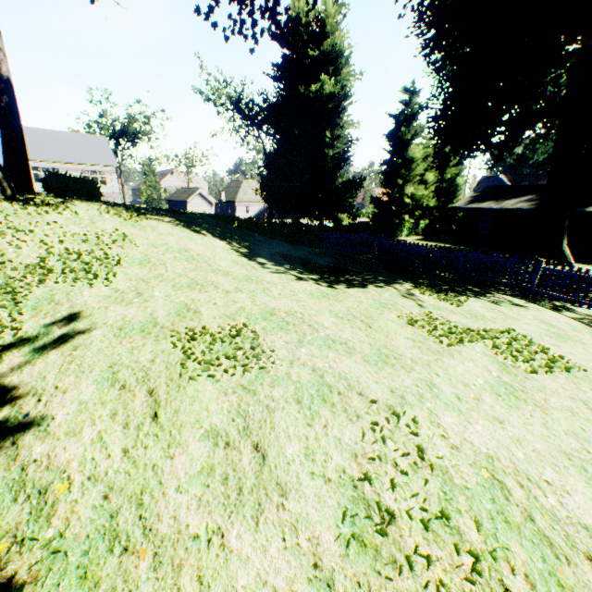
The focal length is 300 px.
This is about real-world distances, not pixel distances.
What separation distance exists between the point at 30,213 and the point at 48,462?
24.3 ft

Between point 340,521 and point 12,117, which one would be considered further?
point 12,117

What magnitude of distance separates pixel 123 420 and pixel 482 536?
12.2 ft

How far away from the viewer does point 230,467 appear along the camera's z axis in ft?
9.37

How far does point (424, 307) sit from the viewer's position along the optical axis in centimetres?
739

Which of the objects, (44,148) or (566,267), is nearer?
(566,267)

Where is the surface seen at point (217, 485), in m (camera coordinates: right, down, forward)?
(-0.72, 1.74, 2.73)

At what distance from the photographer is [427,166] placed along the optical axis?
125ft

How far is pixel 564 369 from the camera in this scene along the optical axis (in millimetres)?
5414

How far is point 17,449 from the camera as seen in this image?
2857 millimetres

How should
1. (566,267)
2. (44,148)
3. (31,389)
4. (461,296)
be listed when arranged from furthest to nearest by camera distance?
(44,148) → (566,267) → (461,296) → (31,389)

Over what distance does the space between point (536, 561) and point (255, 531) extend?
8.48ft

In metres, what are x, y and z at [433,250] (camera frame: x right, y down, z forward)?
(5.85, -1.95, 12.61)

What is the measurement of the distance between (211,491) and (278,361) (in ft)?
5.78

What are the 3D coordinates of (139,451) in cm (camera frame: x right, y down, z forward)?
(-160, 159, 303)

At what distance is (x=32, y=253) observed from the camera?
609cm

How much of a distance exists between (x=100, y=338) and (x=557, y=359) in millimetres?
7930

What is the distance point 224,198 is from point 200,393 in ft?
213

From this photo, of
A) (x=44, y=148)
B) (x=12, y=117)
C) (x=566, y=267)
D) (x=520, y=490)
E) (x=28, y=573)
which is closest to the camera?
(x=28, y=573)

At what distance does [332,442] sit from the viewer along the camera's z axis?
321cm

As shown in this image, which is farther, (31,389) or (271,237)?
(271,237)

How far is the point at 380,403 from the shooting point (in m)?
3.73

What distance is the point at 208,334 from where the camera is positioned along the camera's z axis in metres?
4.67
